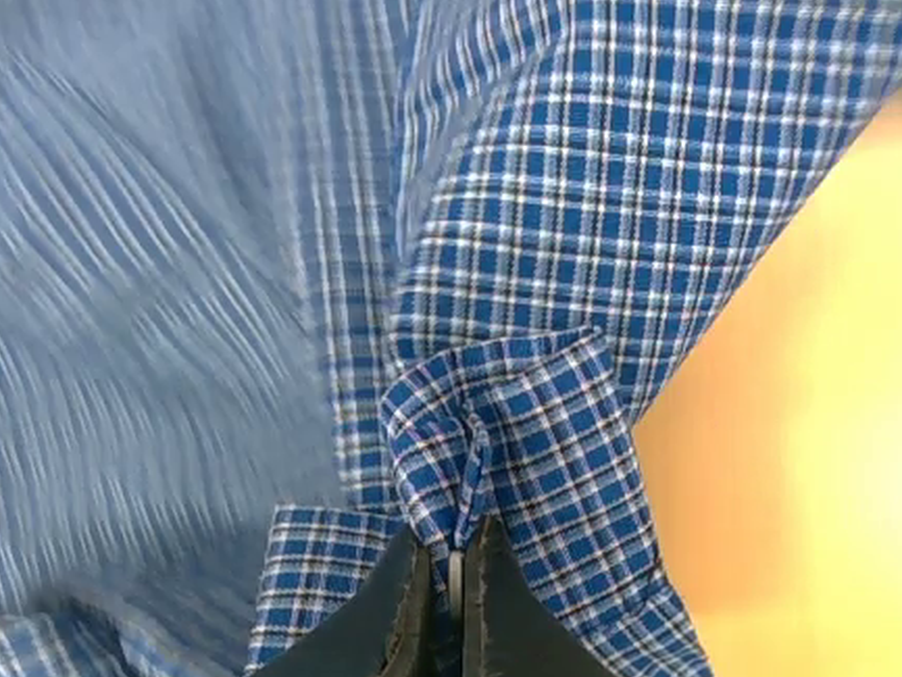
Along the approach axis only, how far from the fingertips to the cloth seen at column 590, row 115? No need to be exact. 0.07 metres
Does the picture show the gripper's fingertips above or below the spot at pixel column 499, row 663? above
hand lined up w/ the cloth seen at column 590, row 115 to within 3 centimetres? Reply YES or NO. NO
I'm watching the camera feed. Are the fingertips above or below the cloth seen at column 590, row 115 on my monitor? below
